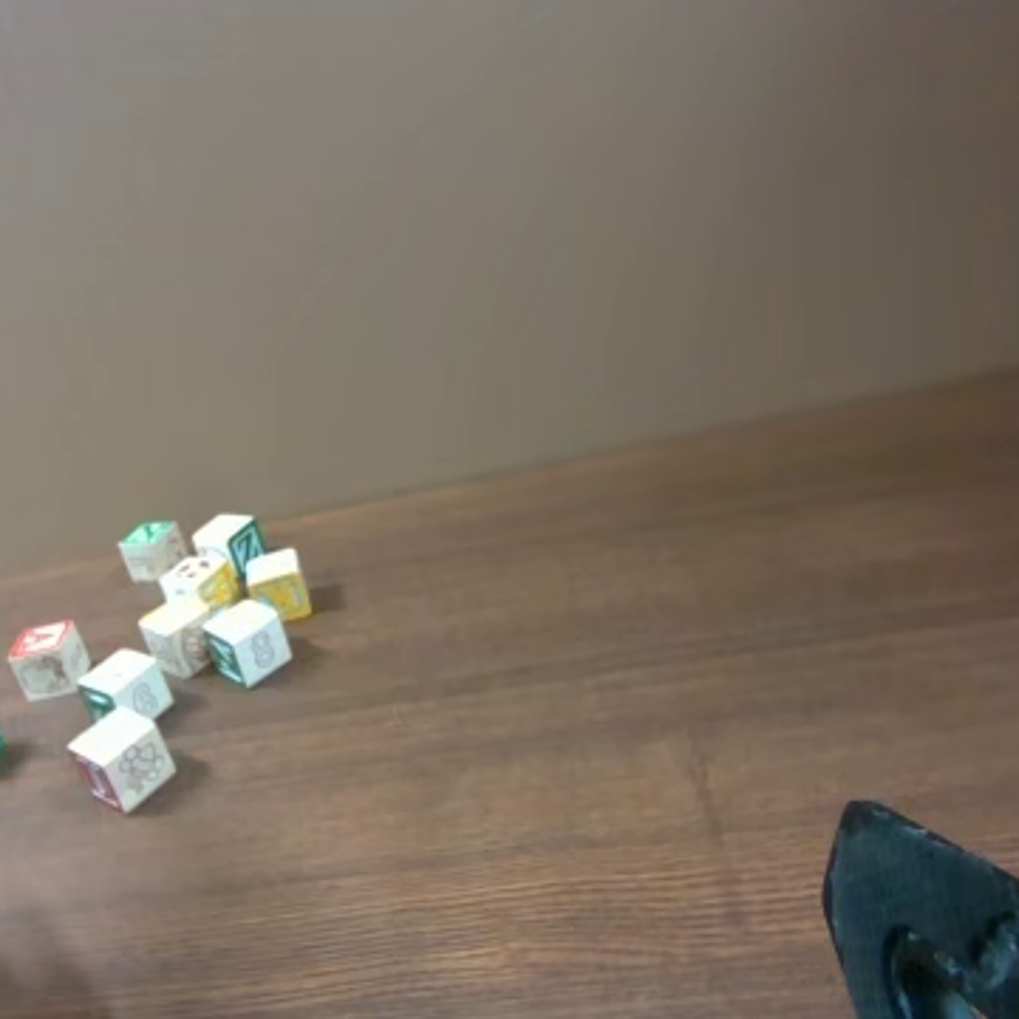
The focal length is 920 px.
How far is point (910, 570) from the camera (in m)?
0.422
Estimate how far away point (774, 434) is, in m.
0.584
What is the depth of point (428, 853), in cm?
34.0
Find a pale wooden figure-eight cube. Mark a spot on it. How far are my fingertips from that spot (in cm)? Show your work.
Where the fingertips would meet: at (382, 844), depth ≈ 9.5 cm
Pale wooden figure-eight cube: at (49, 660), depth ≈ 49.6 cm
Ahead = object depth − fingertip depth = 49.6 − 9.5 = 40.1 cm
Right of the fingertips ≈ -18.1 cm
Down from the fingertips ≈ 4.9 cm
Distance = √(ahead² + right² + down²) = √(40.1² + (-18.1)² + 4.9²) = 44.3 cm
